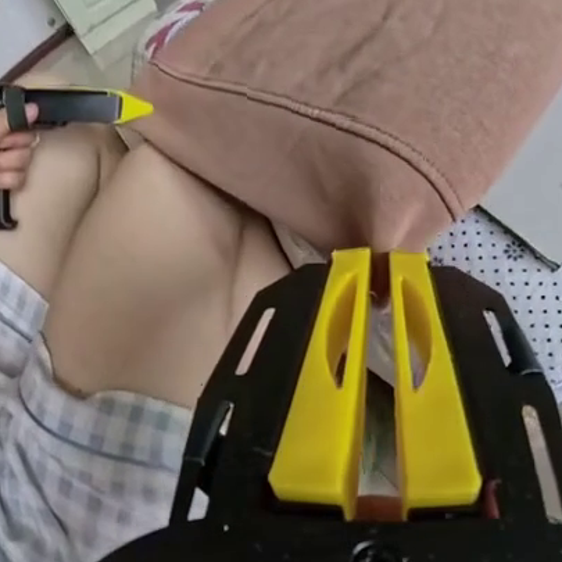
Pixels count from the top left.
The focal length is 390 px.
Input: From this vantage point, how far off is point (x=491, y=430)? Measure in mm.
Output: Approx. 61 millimeters.
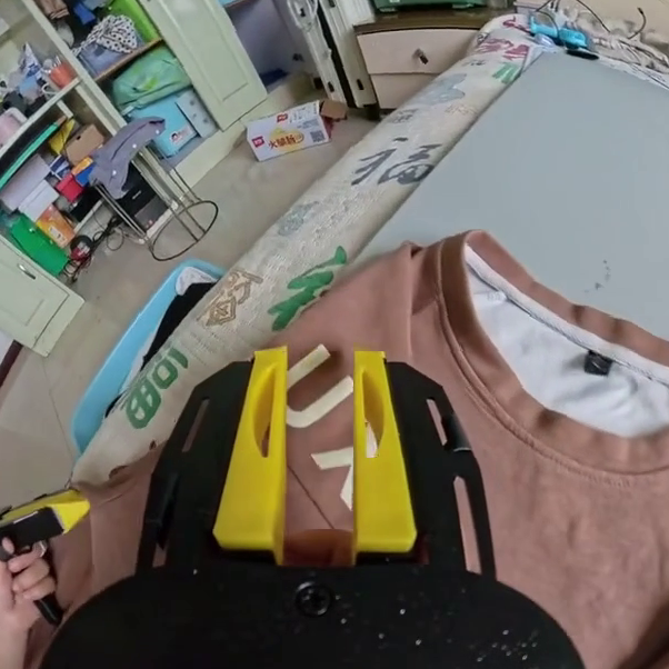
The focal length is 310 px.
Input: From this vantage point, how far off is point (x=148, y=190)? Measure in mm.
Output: Approx. 1518 millimeters.
